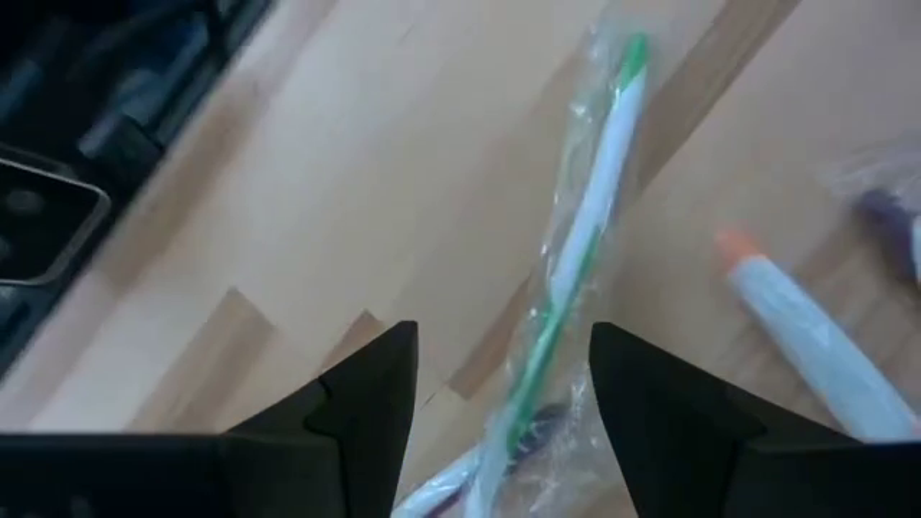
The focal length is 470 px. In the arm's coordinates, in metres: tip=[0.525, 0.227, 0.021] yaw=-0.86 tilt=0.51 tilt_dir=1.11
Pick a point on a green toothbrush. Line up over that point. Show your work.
Green toothbrush: pixel (567, 274)
Spot straight below the gripper: (517, 334)
Offset right in the picture ≈ 0.014 m
Offset up in the picture ≈ 0.018 m
Picture right, in the arm's axes = (cos(yaw), sin(yaw)) = (cos(-0.86), sin(-0.86)) = (0.652, -0.758)
Picture up, in the arm's axes = (-sin(yaw), cos(yaw)) = (0.758, 0.652)
Move = offset right × picture right + offset up × picture up = 0.014 × (0.652, -0.758) + 0.018 × (0.758, 0.652) = (0.023, 0.001) m
Goal = tip + move = (0.525, 0.227) + (0.023, 0.001) = (0.548, 0.228) m
Distance to move = √(0.023² + 0.001²) = 0.023 m
Lined up before the move (within 0.02 m)? 0.023 ≥ 0.02, so no
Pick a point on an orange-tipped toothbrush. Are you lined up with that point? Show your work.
Orange-tipped toothbrush: pixel (806, 338)
Spot straight below the gripper: (517, 334)
Offset right in the picture ≈ 0.073 m
Offset up in the picture ≈ 0.000 m
Picture right, in the arm's axes = (cos(yaw), sin(yaw)) = (cos(-0.86), sin(-0.86)) = (0.652, -0.758)
Picture up, in the arm's axes = (-sin(yaw), cos(yaw)) = (0.758, 0.652)
Move = offset right × picture right + offset up × picture up = 0.073 × (0.652, -0.758) + 0.000 × (0.758, 0.652) = (0.048, -0.055) m
Goal = tip + move = (0.525, 0.227) + (0.048, -0.055) = (0.573, 0.172) m
Distance to move = √(0.048² + (-0.055)²) = 0.073 m
Lined up (within 0.02 m)? 0.073 ≥ 0.02, so no
